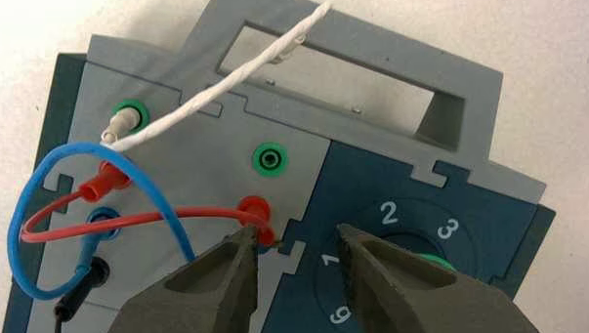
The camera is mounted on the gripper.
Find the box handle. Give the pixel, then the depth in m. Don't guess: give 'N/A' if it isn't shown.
(x=366, y=39), 0.16 m

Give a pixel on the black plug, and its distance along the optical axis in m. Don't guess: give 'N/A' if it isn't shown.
(x=77, y=293), 0.15 m

